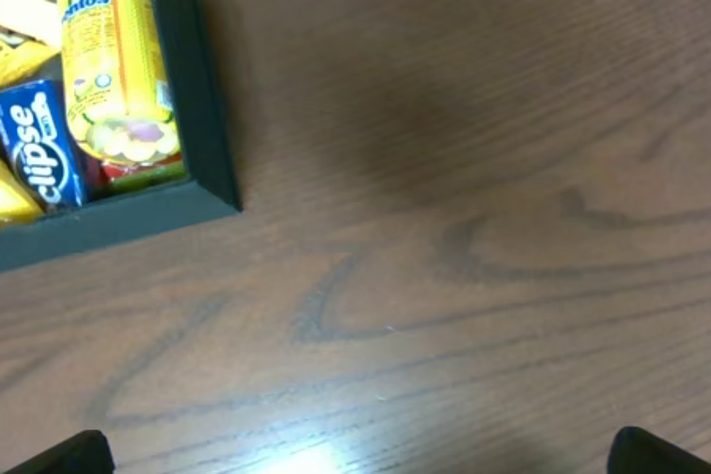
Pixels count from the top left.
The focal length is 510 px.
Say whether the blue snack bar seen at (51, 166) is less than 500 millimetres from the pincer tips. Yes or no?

Yes

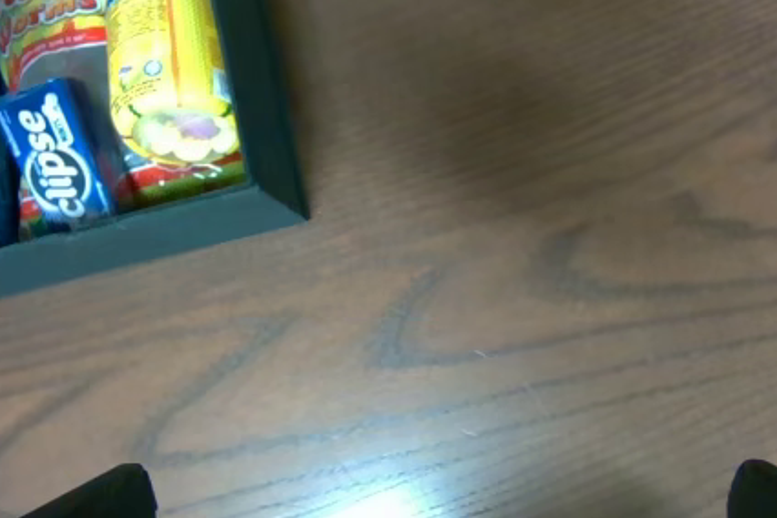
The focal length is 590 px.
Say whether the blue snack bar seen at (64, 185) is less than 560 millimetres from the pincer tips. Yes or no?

Yes

